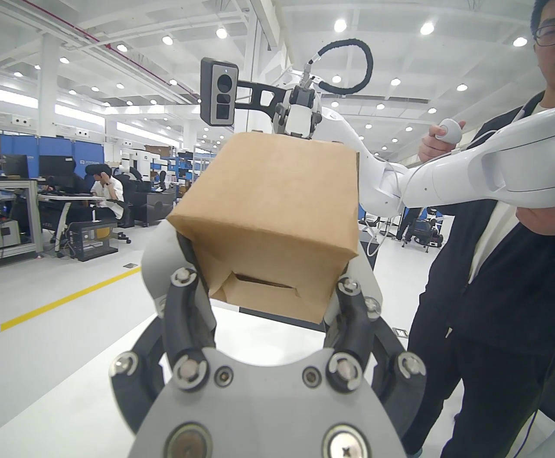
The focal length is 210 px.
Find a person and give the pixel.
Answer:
(498, 260)

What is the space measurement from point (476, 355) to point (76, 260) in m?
3.457

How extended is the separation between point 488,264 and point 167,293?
700 mm

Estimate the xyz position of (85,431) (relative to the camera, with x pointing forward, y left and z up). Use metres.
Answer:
(0.326, 0.338, -0.361)

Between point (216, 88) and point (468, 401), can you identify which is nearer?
point (216, 88)

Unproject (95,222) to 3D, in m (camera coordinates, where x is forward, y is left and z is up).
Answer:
(2.539, 2.235, 0.121)

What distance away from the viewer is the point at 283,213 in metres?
0.093

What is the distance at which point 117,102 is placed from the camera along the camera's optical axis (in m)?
5.892

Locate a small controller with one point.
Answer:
(446, 129)

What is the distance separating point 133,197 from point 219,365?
15.791 feet

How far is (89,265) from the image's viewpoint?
7.586 feet

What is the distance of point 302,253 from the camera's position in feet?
0.299

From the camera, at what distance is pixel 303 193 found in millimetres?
101

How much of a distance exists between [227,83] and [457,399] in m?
1.950

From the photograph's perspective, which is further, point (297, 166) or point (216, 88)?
point (216, 88)

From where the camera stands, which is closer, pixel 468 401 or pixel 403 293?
pixel 468 401

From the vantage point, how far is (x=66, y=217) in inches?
95.94

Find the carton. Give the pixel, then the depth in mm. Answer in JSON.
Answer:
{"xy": [278, 216], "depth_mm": 92}

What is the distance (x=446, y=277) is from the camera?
0.591 m

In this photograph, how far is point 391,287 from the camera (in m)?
2.773
